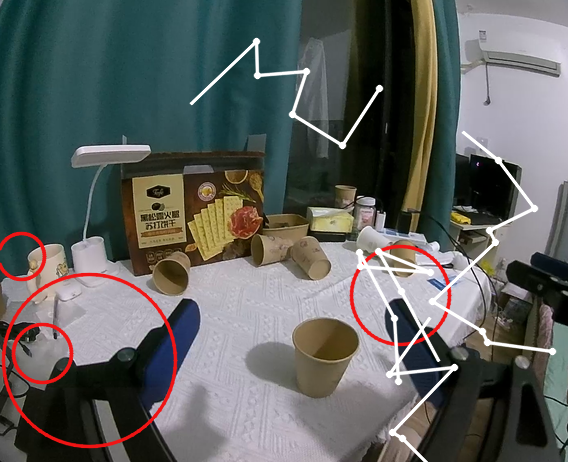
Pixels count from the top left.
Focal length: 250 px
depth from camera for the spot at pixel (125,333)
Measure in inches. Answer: 12.5 inches
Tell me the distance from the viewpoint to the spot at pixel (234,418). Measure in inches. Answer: 8.6 inches
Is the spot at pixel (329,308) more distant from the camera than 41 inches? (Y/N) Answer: N
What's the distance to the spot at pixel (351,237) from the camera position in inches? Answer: 29.6 inches
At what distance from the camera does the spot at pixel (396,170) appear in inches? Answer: 47.7 inches
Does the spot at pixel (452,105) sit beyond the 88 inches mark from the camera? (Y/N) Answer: N
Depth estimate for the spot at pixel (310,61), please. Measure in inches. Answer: 53.3 inches
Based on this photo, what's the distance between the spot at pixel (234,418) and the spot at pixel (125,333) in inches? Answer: 8.9 inches
